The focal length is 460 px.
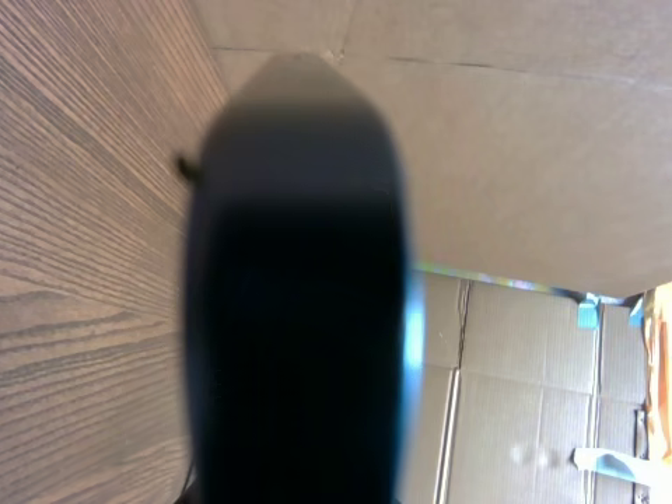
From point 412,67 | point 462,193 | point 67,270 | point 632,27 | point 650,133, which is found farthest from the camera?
point 462,193

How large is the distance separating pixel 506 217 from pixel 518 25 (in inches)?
16.61

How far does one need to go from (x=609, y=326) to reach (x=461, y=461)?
1.527 ft

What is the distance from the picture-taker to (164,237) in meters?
0.384

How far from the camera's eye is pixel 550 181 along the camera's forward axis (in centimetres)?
61.1

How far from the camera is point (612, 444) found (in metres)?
1.045

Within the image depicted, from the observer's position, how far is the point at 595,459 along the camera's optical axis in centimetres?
103.8

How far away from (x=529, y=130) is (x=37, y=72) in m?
0.468

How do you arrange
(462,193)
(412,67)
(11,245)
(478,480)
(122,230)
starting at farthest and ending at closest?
1. (478,480)
2. (462,193)
3. (412,67)
4. (122,230)
5. (11,245)

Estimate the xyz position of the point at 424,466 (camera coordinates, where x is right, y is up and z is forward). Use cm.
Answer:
(20.0, -48.8, 104.5)

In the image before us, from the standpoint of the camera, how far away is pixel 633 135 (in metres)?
0.493

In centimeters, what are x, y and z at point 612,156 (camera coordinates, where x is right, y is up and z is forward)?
(31.0, 10.8, 53.4)

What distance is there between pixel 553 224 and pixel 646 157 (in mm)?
226

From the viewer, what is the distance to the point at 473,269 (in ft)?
3.518

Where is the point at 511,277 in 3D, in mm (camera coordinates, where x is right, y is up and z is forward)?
(402, -60, 1079)

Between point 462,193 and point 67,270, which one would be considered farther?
point 462,193

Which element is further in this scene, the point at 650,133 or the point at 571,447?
the point at 571,447

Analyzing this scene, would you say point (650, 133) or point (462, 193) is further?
point (462, 193)

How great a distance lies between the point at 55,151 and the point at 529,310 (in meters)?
1.089

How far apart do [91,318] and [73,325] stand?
1.9cm

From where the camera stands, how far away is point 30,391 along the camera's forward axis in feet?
0.780

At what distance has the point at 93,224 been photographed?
0.900 ft

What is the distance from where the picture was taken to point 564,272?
0.974 m
